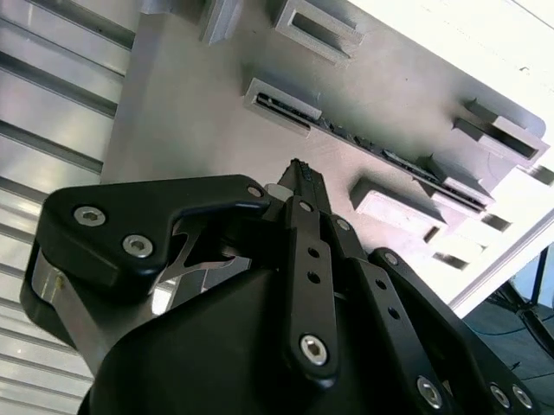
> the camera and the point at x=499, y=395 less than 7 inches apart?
yes
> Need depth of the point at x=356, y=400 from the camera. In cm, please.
roughly 6.7 centimeters
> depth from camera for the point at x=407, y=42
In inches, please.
roughly 6.4 inches
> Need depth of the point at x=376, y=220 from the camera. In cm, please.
roughly 21.8 centimeters
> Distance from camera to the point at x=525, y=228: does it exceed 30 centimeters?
no
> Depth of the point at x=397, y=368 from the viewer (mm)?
roughly 69 millimeters
